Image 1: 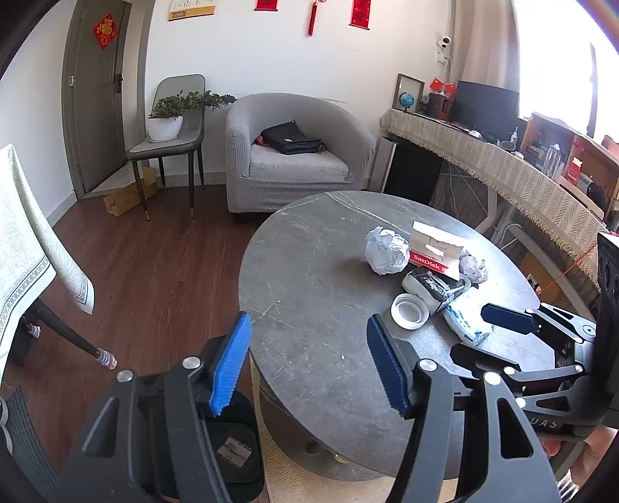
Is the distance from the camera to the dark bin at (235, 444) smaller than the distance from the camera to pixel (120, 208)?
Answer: Yep.
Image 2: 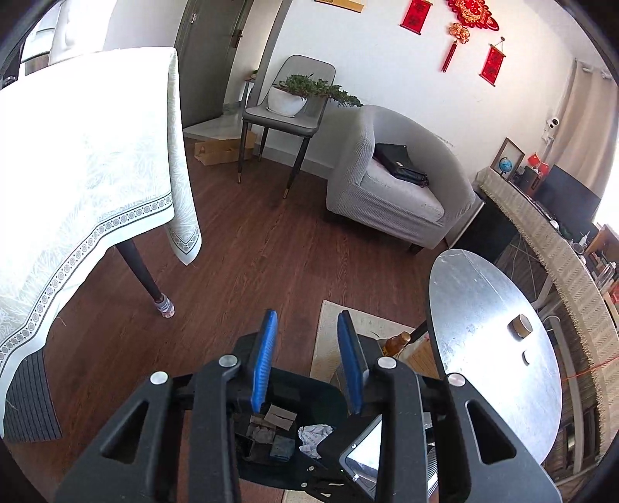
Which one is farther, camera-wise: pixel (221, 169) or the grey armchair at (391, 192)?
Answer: Pixel (221, 169).
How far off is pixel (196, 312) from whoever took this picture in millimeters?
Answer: Approx. 709 mm.
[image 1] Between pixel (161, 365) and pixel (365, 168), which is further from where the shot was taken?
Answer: Pixel (365, 168).
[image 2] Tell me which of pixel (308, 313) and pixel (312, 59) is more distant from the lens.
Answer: Pixel (312, 59).
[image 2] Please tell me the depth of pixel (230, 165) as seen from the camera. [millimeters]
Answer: Approx. 1457 mm.
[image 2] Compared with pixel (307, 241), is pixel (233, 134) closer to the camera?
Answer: Nope.
